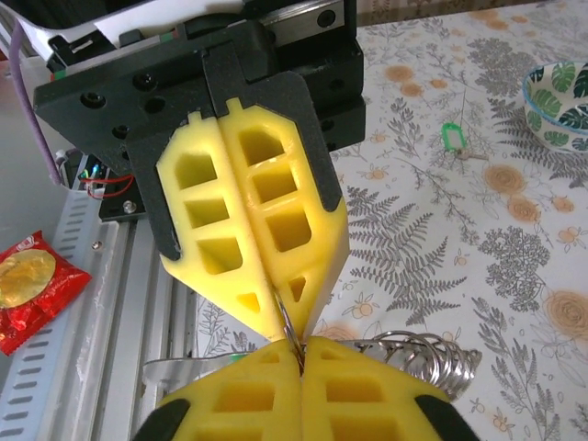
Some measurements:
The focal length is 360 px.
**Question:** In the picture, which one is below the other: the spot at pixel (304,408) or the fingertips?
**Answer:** the spot at pixel (304,408)

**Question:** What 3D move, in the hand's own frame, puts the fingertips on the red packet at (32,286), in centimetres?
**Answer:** left by 23.3, down by 11.4, forward by 19.2

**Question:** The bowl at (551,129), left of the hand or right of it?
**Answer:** right

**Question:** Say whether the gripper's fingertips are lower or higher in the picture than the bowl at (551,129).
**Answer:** lower

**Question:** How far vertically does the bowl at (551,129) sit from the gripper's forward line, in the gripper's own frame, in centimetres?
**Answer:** up by 0.5

